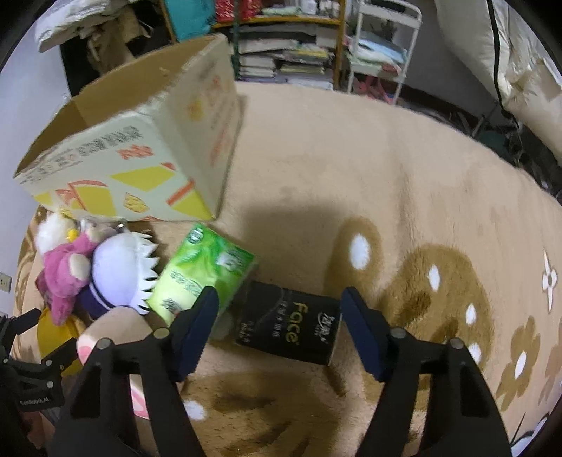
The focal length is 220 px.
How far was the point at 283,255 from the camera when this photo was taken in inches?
6.68

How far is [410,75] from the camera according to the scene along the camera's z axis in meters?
0.767

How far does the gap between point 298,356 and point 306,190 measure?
0.136 meters

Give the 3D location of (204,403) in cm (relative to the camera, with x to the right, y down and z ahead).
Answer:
(-6.1, 13.8, 12.7)

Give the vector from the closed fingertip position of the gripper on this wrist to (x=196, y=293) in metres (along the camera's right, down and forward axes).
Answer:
(-0.056, 0.003, 0.003)

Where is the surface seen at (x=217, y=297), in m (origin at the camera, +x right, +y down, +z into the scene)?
(-0.033, 0.035, 0.110)

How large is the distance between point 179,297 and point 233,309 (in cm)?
4.3

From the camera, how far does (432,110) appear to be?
2.848 feet

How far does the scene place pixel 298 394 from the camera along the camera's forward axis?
0.423 feet

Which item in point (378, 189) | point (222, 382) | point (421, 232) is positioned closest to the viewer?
point (222, 382)

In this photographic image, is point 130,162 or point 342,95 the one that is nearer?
point 130,162

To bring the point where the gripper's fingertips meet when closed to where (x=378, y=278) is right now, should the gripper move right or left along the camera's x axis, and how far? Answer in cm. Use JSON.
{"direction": "right", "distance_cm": 7.8}

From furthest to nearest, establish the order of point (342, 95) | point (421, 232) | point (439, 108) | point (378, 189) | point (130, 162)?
point (439, 108) > point (342, 95) > point (378, 189) > point (421, 232) > point (130, 162)

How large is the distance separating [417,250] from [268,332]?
0.141 metres

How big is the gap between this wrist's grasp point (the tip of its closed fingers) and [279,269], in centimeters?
3.8

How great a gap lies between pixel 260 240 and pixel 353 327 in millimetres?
104

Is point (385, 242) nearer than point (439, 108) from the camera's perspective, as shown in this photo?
Yes

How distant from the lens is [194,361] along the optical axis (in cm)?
7.1

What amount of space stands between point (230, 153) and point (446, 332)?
26.4 cm

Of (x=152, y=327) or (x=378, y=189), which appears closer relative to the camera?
(x=152, y=327)

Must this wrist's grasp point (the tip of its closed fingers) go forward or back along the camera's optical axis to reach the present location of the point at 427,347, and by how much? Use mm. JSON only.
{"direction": "back", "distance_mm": 66}

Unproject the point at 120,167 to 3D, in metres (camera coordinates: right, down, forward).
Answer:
(-0.100, -0.041, 0.104)

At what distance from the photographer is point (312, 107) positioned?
9.49 inches

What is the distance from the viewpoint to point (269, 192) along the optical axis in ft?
0.630

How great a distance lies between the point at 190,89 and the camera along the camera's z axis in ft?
0.325

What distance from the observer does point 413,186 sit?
0.187 m
